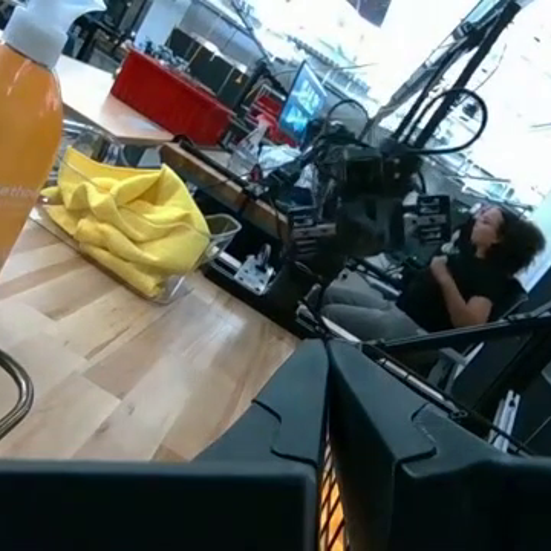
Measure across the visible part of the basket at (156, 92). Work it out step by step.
True size ≈ 52.7 cm
Opposite edges: (121, 70), (223, 133)
Size in the image = √((223 - 121)² + (133 - 70)²) = 120 px
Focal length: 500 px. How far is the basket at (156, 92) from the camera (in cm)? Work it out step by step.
Depth = focal length · true size / size in the image = 500 · 52.7 / 120 = 219.6 cm
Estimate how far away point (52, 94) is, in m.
0.331
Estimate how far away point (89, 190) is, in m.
0.611
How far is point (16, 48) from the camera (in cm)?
30.7
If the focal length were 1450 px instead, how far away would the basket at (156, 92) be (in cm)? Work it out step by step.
Depth = focal length · true size / size in the image = 1450 · 52.7 / 120 = 636.8 cm
